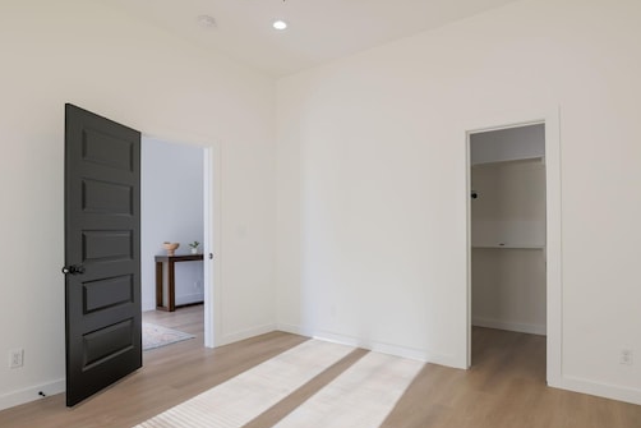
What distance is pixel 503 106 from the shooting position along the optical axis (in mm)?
3233

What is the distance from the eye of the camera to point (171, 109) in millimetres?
3913

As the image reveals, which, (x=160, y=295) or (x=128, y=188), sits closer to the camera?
(x=128, y=188)

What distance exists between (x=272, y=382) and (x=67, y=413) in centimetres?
141

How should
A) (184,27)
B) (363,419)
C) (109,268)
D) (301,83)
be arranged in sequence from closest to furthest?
(363,419), (109,268), (184,27), (301,83)

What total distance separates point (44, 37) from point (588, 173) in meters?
4.24

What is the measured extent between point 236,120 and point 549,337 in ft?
12.5

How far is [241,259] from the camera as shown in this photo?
4477 millimetres

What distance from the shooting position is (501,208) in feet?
15.8

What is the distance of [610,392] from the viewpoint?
8.65ft

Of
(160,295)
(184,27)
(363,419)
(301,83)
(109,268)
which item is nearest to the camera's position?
(363,419)

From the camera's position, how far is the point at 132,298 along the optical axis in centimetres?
343

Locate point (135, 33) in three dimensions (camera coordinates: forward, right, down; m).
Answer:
(3.64, -1.66, -1.63)

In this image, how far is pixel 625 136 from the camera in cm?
268

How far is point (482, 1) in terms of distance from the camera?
3224mm

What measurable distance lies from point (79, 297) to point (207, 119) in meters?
2.18

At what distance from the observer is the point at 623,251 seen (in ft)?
8.70

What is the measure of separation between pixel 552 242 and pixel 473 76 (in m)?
1.60

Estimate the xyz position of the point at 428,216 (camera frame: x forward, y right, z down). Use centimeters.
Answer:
(360, 103, 3)

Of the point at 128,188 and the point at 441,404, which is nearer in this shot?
the point at 441,404

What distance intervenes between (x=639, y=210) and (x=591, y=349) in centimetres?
108

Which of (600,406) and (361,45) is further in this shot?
(361,45)

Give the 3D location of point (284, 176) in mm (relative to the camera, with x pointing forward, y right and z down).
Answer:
(4849, -446, -456)
